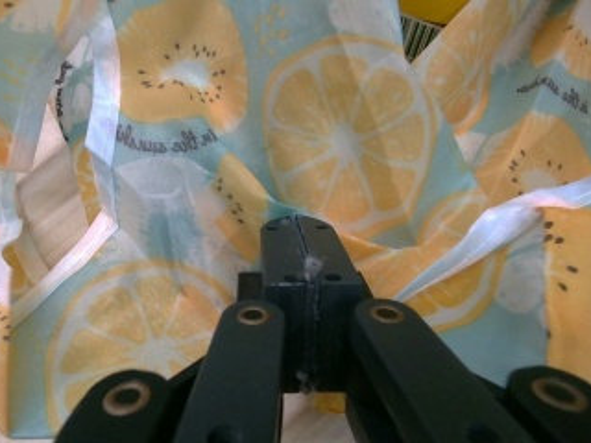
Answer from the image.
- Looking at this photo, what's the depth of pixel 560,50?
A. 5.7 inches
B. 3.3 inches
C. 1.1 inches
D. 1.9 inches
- A
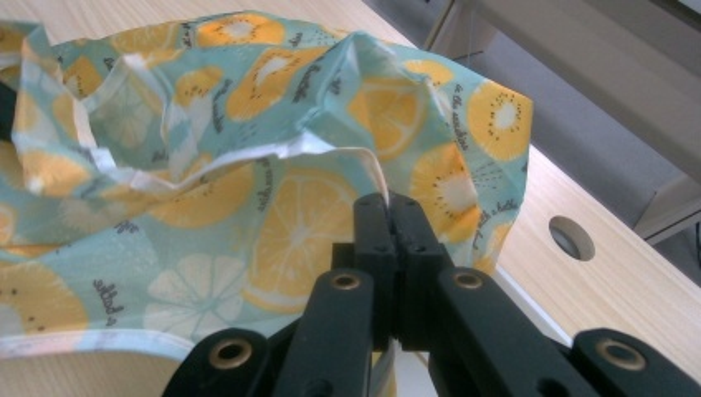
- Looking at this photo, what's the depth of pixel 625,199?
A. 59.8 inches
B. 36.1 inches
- A
